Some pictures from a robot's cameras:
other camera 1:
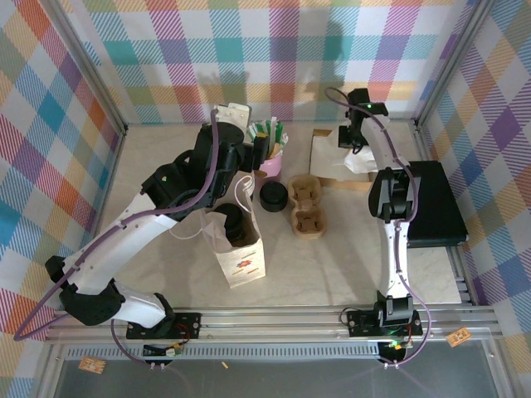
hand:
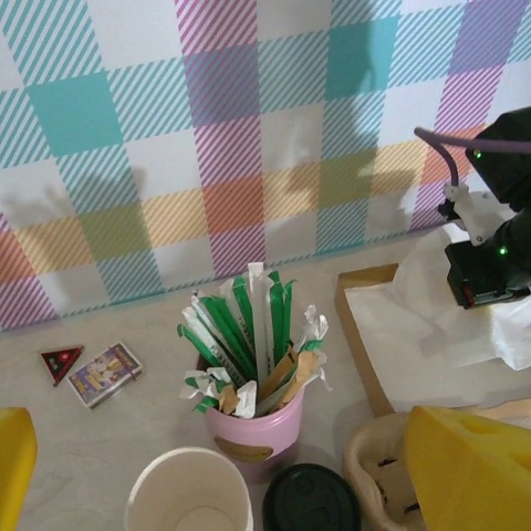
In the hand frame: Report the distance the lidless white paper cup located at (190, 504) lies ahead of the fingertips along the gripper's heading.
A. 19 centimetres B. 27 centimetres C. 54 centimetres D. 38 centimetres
A. 19 centimetres
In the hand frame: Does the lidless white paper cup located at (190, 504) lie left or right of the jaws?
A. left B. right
A. left
